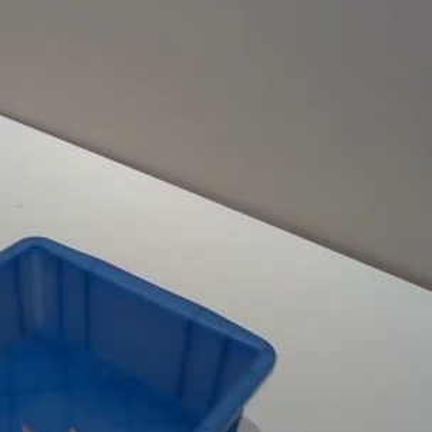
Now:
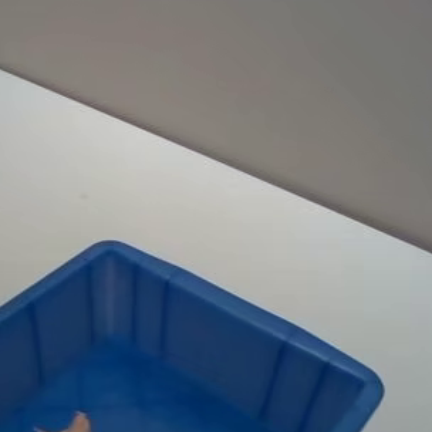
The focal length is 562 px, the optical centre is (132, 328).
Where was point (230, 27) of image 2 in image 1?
[151, 51]
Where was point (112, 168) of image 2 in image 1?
[46, 180]
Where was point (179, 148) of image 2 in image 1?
[110, 163]
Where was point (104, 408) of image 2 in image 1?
[34, 393]
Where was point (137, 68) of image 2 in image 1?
[69, 89]
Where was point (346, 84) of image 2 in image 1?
[254, 102]
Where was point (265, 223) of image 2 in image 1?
[187, 229]
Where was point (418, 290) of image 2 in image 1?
[324, 285]
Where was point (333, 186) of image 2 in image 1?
[249, 195]
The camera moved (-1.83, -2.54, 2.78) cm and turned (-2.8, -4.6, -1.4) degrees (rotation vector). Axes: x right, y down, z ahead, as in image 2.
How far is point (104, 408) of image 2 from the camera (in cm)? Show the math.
Same point in image 1: (34, 393)
Lens distortion: small
Without the rotation = (34, 393) rotated by (2.8, 4.6, 1.4) degrees = (79, 363)
Parallax in y = 363 - 408 = -45 px
Pixels from centre = 363 - 328 = 35 px
Depth = (focal length * move down - pixels from centre * move ahead) / parallax = (562 * (-2.54) - 35 * 2.78) / (-45) = (-1427.48 - 97.3) / (-45) = -1524.78 / (-45) = 33.9 cm
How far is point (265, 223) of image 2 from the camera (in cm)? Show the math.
Same point in image 1: (187, 229)
Lens distortion: small
Without the rotation = (187, 229) rotated by (2.8, 4.6, 1.4) degrees = (237, 201)
Parallax in x = 237 - 265 = -28 px
Pixels from centre = 237 - 132 = 105 px
Depth = (focal length * move right - pixels from centre * move ahead) / parallax = (562 * (-1.83) - 105 * 2.78) / (-28) = (-1028.46 - 291.9) / (-28) = -1320.36 / (-28) = 47.2 cm
